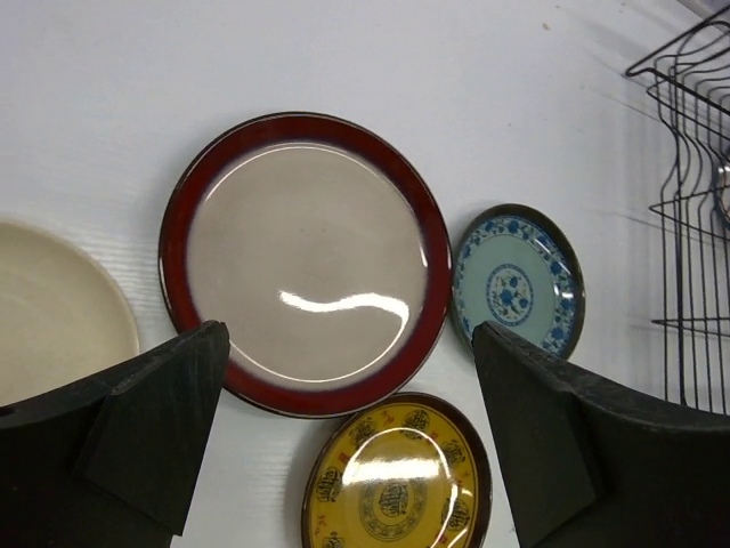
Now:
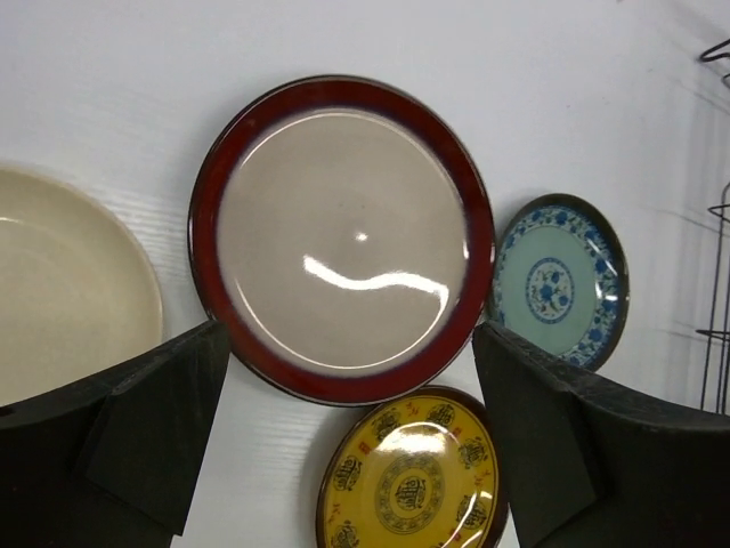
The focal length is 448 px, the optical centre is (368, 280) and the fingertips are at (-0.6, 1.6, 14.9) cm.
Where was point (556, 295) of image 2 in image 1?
[516, 298]
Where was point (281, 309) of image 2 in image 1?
[254, 331]
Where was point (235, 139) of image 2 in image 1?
[197, 177]
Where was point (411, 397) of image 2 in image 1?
[384, 405]
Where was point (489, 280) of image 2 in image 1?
[450, 289]
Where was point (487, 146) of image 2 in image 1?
[435, 165]
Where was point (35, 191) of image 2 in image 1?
[11, 236]
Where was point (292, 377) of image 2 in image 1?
[269, 394]
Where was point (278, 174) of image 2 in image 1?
[242, 205]
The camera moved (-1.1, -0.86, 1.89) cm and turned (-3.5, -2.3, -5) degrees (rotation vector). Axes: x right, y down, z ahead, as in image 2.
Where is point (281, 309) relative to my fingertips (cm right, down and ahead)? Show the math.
Same point in image 1: (254, 331)
Lens distortion: small
Corrected for the turn = (254, 331) rotated by (3.5, 2.3, 5) degrees = (271, 294)
Parallax in y = 294 − 309 = -15 px
Pixels from centre = 294 − 280 = 14 px
Depth = (focal length × move down − pixels from centre × move ahead) / parallax = (448 × (-0.86) − 14 × 1.89) / (-15) = (-385.28 − 26.46) / (-15) = -411.74 / (-15) = 27.4 cm
Right of the camera = (x − centre x) × depth / focal length = (281 − 368) × 27.4 / 448 = -5.3 cm
Down from the camera = (y − centre y) × depth / focal length = (309 − 280) × 27.4 / 448 = 1.8 cm
Offset = (right, down, depth) − fingertips = (-5.3, 1.8, 27.4) − (-0.6, 1.6, 14.9) = (-4.7, 0.2, 12.5) cm
Between the fingers? no
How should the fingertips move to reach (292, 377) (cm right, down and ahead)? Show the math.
Same point in image 1: (269, 394)
Lens distortion: small
Corrected for the turn = (269, 394) rotated by (3.5, 2.3, 5) degrees = (281, 356)
Parallax in y = 356 − 377 = -21 px
Pixels from centre = 356 − 280 = 76 px
Depth = (focal length × move down − pixels from centre × move ahead) / parallax = (448 × (-0.86) − 76 × 1.89) / (-21) = (-385.28 − 143.64) / (-21) = -528.92 / (-21) = 25.2 cm
Right of the camera = (x − centre x) × depth / focal length = (292 − 368) × 25.2 / 448 = -4.3 cm
Down from the camera = (y − centre y) × depth / focal length = (377 − 280) × 25.2 / 448 = 5.5 cm
Offset = (right, down, depth) − fingertips = (-4.3, 5.5, 25.2) − (-0.6, 1.6, 14.9) = (-3.7, 3.9, 10.3) cm
Between the fingers? no
